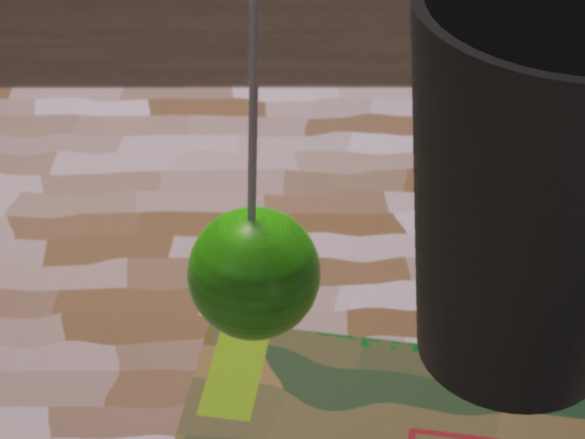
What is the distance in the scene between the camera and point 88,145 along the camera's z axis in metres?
0.629

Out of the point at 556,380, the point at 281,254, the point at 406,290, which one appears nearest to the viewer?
the point at 556,380

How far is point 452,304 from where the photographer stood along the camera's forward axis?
0.937 feet

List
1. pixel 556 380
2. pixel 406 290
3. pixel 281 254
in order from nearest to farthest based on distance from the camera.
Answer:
pixel 556 380 < pixel 281 254 < pixel 406 290

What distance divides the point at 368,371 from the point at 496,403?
19.9 cm

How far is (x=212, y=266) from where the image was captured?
1.119 ft

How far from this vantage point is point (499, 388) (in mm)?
294

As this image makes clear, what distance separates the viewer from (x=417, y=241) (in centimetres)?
29.4

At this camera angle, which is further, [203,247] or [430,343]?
[203,247]

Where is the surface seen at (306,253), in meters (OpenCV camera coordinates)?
(0.004, 0.010, 0.347)

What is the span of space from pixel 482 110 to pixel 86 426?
10.61 inches

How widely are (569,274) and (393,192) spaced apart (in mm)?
338

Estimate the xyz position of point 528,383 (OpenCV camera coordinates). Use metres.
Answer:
(0.057, 0.040, 0.291)

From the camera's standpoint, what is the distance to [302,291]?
0.344 meters

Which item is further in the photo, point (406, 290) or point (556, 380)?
point (406, 290)

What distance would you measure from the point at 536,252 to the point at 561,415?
233mm

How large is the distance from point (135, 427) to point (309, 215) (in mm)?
161

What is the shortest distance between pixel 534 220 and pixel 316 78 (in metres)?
1.924

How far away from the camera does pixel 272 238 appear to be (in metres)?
0.341

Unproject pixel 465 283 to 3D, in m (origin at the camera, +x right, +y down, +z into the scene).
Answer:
(0.040, 0.015, 0.278)

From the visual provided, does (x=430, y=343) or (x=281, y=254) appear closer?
(x=430, y=343)

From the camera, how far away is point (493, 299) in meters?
0.276

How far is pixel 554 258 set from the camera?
26.3 cm
